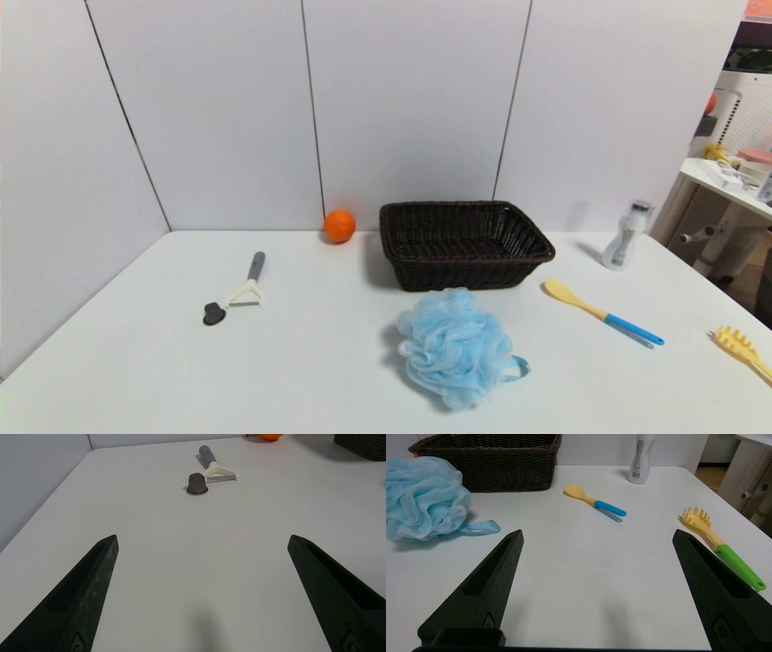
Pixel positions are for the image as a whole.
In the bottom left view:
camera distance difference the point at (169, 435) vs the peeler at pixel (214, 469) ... 197 millimetres
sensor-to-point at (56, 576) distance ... 277 millimetres
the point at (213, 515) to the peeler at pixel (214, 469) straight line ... 122 millimetres
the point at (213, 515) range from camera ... 353 millimetres
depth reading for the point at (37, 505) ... 410 millimetres
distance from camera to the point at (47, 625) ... 73 millimetres
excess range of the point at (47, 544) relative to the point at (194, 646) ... 108 millimetres
